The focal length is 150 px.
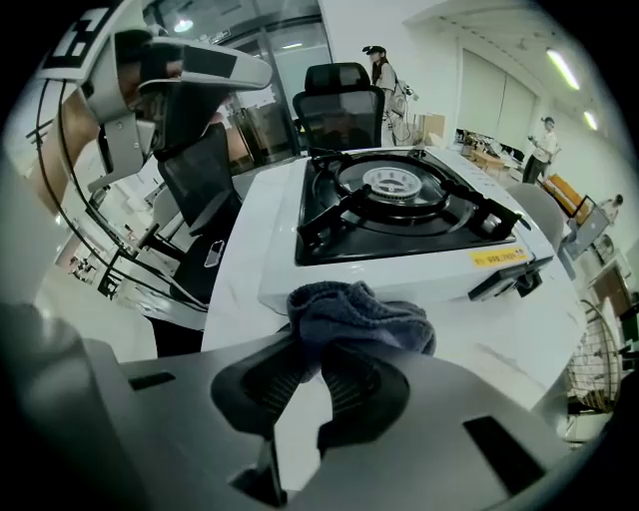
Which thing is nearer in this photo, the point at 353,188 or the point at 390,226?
the point at 390,226

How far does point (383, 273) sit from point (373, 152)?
0.214m

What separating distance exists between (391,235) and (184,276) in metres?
0.962

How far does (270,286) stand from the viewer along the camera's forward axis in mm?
105

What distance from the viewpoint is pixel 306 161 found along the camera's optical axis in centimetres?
22.8

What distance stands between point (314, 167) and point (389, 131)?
257.4cm

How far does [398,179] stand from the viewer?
16.0 centimetres

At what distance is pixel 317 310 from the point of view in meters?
0.095

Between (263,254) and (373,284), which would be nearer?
(373,284)

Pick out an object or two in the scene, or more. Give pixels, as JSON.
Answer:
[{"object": "yellow label", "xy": [499, 258]}, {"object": "cloth", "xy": [359, 312]}]

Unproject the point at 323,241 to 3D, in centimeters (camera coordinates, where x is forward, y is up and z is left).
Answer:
(11.8, 1.4, -0.6)

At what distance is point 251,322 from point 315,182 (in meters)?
0.195

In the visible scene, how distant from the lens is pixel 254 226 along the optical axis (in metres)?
0.293

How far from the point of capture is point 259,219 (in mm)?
303

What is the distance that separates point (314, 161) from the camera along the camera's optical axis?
0.696 feet

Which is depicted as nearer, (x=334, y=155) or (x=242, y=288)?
(x=334, y=155)

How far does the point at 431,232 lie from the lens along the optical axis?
0.104 m

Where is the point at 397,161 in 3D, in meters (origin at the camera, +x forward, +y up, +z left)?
(0.175, 0.138, -0.116)
